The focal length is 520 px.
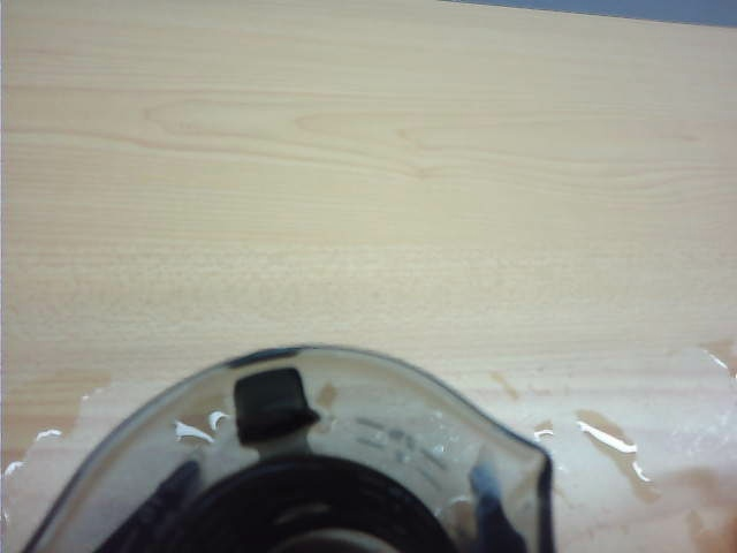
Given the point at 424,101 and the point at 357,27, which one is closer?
the point at 424,101

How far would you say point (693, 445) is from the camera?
15.2 cm

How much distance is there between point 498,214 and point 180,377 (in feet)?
0.455

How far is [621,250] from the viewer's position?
0.212 m

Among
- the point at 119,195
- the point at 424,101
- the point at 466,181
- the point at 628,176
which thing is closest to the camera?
the point at 119,195

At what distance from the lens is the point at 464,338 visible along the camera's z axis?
0.168m

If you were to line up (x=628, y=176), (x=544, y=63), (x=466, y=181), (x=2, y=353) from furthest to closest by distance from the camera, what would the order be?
(x=544, y=63)
(x=628, y=176)
(x=466, y=181)
(x=2, y=353)

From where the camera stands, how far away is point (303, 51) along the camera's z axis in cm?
30.5

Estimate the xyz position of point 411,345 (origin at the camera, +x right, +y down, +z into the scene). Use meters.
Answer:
(0.010, 0.021, 0.163)

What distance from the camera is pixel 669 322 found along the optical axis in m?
0.187

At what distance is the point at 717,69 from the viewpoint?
38.0 centimetres

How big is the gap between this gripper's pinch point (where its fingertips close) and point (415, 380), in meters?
0.059

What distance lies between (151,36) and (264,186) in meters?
0.149

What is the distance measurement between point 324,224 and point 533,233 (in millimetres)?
85

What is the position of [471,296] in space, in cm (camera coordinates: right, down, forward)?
(3.3, 0.7, 18.2)

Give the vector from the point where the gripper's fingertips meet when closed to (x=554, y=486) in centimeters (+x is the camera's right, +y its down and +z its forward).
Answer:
(5.5, 1.6, 4.2)

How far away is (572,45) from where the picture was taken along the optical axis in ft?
1.223

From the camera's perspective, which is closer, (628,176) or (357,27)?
(628,176)

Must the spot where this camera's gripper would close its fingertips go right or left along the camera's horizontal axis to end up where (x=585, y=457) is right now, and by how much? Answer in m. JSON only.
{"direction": "right", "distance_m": 0.066}

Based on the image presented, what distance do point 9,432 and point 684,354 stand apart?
7.84 inches

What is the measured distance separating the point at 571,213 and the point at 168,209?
0.164 metres

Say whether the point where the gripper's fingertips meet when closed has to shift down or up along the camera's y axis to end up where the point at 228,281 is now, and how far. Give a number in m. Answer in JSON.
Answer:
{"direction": "up", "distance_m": 0.037}

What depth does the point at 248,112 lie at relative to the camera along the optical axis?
24.8 centimetres

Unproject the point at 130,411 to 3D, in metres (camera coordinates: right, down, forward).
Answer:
(-0.064, 0.034, 0.135)

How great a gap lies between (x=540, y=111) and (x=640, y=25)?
21.4cm

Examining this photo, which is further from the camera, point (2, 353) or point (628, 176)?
point (628, 176)

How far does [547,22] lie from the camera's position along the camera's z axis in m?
0.401
